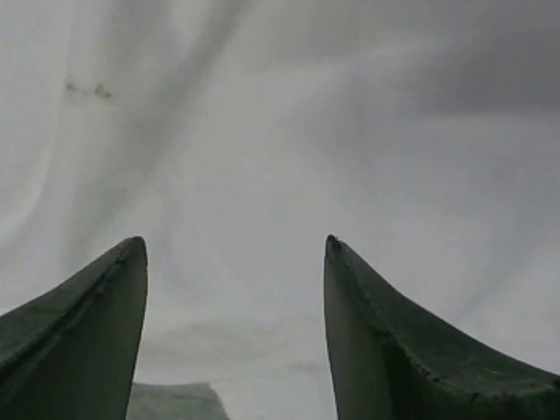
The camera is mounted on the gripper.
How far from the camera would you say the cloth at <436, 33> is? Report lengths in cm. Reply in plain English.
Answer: It's roughly 15.8 centimeters from the lens.
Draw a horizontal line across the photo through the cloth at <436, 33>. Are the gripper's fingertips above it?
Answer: No.
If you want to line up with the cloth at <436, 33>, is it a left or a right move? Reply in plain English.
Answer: Right.
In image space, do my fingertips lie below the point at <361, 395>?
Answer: No.
